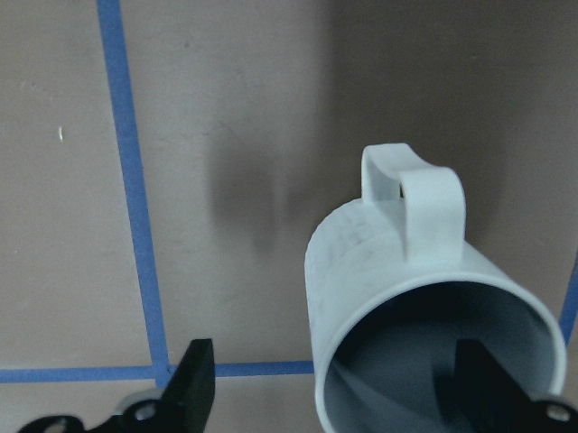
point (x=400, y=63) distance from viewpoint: 19 centimeters
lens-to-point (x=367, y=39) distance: 19 centimeters
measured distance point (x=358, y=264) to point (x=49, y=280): 17 centimeters
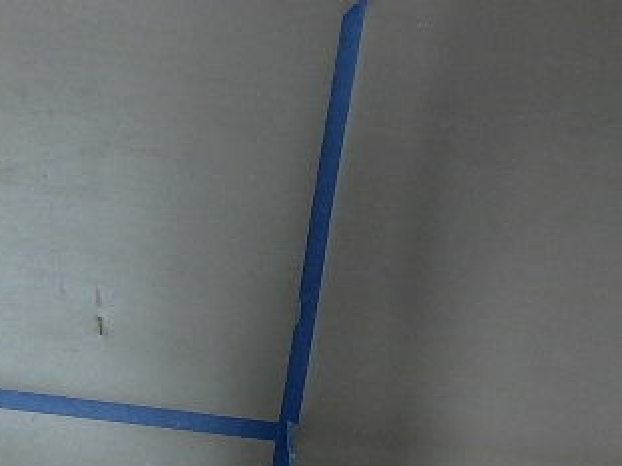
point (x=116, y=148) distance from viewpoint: 44 centimeters
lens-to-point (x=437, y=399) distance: 48 centimeters
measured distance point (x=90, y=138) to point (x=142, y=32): 5 centimeters
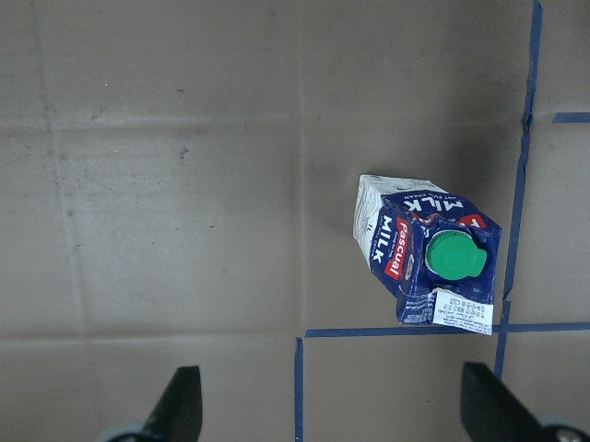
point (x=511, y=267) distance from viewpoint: 47 centimeters
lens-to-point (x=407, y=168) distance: 44 centimeters
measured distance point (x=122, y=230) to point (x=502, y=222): 40 centimeters
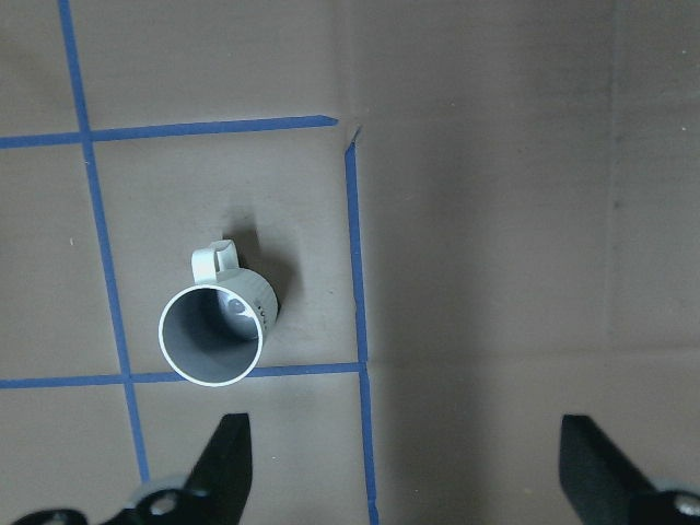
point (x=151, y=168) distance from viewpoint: 47 centimeters
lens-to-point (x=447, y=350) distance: 50 centimeters
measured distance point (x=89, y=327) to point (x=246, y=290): 19 centimeters
